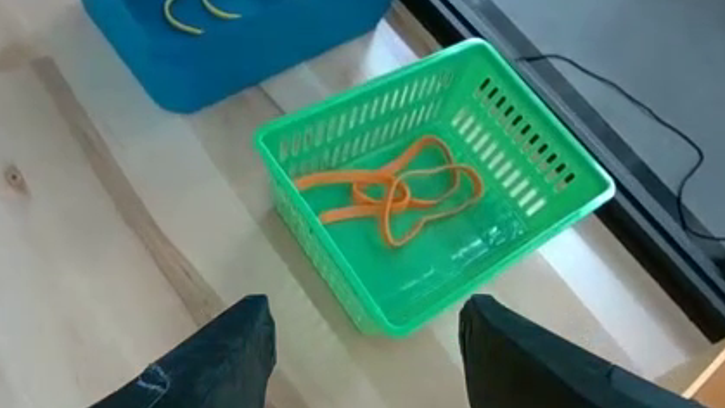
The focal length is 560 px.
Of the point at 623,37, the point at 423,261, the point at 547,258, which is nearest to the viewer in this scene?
the point at 423,261

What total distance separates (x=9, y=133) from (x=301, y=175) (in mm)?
154

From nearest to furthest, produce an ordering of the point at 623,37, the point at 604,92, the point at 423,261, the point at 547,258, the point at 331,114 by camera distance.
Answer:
the point at 331,114 < the point at 423,261 < the point at 547,258 < the point at 604,92 < the point at 623,37

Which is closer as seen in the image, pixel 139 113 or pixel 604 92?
pixel 139 113

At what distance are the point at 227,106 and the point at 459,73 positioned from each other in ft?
0.438

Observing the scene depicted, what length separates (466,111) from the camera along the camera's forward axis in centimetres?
33.9

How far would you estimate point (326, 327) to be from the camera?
0.903 ft

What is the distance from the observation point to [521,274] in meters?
0.321

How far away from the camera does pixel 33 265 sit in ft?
0.825

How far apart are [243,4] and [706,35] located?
2108mm

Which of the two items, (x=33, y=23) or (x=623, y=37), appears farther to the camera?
(x=623, y=37)

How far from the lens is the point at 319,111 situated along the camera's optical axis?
267mm

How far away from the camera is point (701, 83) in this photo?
6.115ft

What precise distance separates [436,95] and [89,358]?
0.751 feet

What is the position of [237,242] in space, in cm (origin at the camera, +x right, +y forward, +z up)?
(-6.4, 28.5, -2.0)

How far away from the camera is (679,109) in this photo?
69.86 inches

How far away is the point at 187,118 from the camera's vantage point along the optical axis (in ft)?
1.027

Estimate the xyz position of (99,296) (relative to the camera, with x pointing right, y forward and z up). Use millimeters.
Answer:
(-123, 253, -43)

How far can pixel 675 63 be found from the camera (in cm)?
188.9

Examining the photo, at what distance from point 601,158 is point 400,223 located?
14.3cm

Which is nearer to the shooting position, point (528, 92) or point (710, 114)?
point (528, 92)

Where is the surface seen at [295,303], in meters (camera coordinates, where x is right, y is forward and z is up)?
(-0.034, 0.277, -0.049)

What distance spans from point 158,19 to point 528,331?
32.3cm
